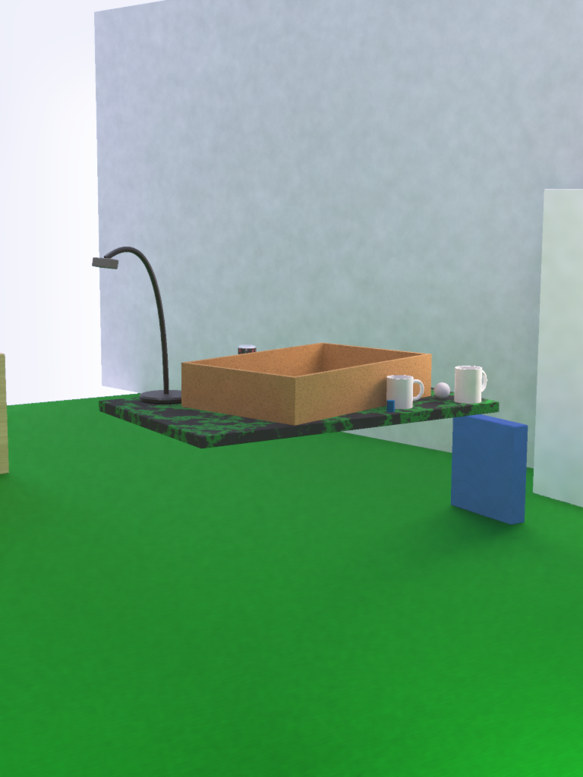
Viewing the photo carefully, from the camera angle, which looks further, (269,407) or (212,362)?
(212,362)

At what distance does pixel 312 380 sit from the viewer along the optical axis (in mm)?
3069

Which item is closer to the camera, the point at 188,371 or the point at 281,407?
the point at 281,407

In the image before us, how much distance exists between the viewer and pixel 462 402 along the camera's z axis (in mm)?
3366

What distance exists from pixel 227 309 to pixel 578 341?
279.7 cm

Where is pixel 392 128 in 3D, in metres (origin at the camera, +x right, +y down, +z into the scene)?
(0.530, -1.359, 6.387)

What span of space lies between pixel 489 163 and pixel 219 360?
3.04 meters

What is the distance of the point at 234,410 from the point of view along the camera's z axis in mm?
3164

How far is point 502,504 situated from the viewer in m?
5.00

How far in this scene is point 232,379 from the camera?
10.354 feet

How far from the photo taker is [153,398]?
130.82 inches

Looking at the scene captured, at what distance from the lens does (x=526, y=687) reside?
3.34 m

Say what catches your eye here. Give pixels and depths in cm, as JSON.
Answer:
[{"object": "ball", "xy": [442, 390], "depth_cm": 341.5}]

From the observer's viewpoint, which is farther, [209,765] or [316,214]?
[316,214]

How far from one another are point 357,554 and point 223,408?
1.54 m

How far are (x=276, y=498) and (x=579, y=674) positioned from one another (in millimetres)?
2153

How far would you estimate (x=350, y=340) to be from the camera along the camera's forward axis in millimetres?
6764

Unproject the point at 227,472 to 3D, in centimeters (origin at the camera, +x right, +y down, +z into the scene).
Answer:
(-30.9, 40.4, 587.9)
